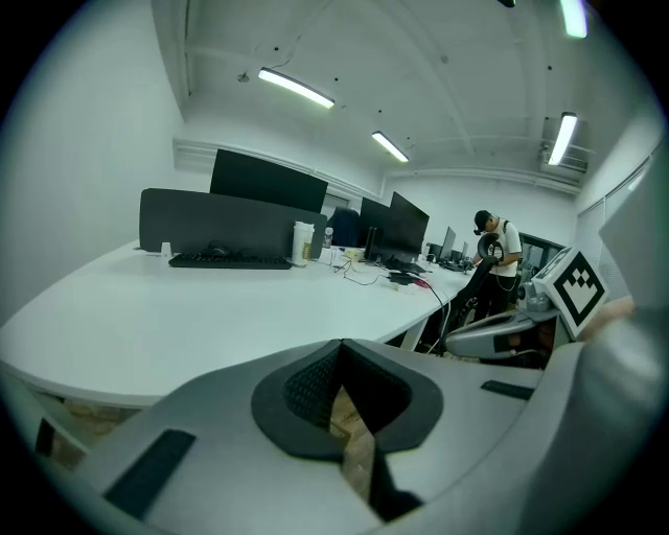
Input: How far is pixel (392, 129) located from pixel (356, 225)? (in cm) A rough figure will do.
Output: 296 cm
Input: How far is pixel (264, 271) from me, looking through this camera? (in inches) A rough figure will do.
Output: 22 in
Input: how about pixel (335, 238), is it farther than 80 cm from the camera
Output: Yes
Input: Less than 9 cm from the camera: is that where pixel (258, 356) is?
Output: No
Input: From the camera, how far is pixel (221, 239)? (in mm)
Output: 551 mm
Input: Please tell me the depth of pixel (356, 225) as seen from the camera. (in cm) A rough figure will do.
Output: 183 cm
